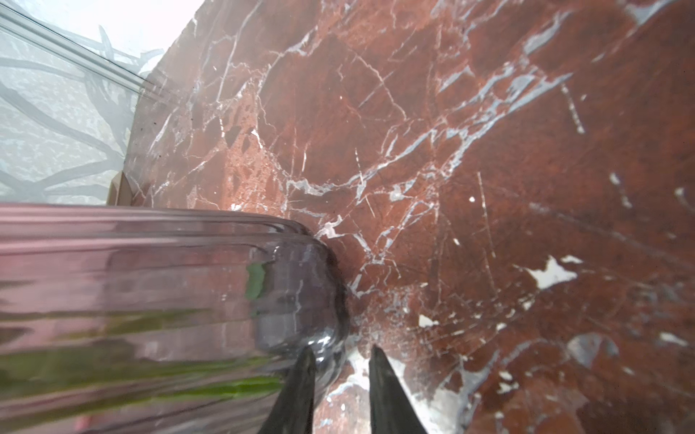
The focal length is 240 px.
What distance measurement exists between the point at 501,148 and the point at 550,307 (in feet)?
0.199

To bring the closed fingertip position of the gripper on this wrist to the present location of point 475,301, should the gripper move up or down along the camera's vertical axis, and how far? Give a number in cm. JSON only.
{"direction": "up", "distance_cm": 1.9}

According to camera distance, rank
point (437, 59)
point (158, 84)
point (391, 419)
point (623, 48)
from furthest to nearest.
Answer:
point (158, 84)
point (437, 59)
point (623, 48)
point (391, 419)

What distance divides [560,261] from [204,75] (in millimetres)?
409

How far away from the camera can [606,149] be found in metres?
0.085

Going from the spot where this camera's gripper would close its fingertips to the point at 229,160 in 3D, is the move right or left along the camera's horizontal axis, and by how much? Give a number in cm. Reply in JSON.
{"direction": "left", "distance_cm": 10.9}

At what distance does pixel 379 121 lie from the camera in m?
0.145

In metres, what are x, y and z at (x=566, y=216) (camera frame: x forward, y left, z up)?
(0.088, -0.082, 0.001)

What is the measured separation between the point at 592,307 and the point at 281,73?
24.3 cm

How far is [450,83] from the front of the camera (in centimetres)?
12.3

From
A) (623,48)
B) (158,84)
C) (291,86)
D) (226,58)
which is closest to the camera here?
(623,48)

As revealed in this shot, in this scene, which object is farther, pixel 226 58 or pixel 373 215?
pixel 226 58

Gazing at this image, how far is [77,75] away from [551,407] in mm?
871

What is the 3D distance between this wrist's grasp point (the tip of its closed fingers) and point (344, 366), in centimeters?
4.4

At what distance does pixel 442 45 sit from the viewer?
0.423 feet

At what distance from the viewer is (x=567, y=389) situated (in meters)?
0.081

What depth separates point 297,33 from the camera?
21.3 centimetres

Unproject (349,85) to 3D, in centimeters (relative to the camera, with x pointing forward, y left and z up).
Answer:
(16.5, -0.8, 8.4)

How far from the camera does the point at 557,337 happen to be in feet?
0.276

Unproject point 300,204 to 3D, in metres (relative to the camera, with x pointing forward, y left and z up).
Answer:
(0.174, 0.027, 0.010)

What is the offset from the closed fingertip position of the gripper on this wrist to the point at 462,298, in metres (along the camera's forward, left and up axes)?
(0.009, -0.054, 0.019)

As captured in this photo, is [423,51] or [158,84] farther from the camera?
[158,84]

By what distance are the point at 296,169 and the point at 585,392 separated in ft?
0.576

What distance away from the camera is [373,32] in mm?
160

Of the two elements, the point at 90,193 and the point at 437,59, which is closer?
the point at 437,59

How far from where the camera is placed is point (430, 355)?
10.7 cm

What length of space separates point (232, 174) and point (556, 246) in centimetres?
24.2
